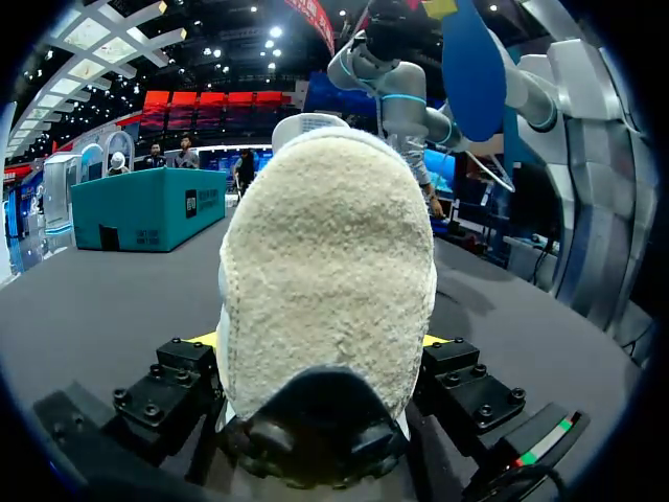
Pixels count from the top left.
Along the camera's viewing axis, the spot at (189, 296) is 0.19 metres out.
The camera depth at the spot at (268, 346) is 0.05 metres.
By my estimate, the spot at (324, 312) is 0.05 metres from the camera.
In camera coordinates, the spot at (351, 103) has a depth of 2.15 metres.
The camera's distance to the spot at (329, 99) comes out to 2.12 metres.
